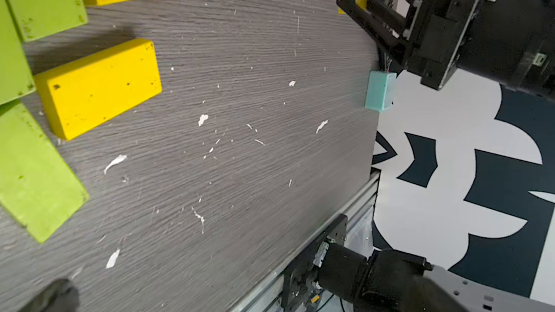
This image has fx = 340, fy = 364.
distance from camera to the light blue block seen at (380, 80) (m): 0.571
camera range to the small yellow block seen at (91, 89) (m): 0.168
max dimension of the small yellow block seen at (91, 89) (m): 0.062
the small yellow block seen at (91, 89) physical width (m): 0.032
